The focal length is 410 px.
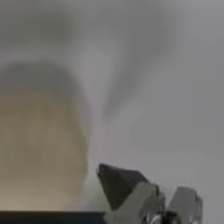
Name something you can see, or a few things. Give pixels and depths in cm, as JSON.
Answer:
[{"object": "baozi", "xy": [21, 135], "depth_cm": 26.4}]

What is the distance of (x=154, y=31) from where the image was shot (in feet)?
0.882

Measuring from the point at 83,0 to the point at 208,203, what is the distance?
0.157 meters

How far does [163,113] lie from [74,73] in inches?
2.52

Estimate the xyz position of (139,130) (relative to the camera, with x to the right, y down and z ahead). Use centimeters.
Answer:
(1.6, 1.2, 27.8)

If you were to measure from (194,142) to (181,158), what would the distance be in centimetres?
1.3

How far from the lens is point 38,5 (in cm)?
24.1

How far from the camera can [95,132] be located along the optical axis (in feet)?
0.882

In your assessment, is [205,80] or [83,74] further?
[205,80]

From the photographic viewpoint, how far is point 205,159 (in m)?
0.295

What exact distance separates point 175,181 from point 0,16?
6.11 inches

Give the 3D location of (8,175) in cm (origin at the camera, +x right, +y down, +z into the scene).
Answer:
(-6.6, 4.1, 26.0)

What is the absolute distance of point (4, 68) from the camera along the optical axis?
0.243 metres

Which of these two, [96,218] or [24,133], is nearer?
[96,218]

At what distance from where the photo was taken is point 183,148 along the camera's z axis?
28.9 cm

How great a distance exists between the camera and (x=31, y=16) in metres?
0.242

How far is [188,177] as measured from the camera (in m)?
0.293
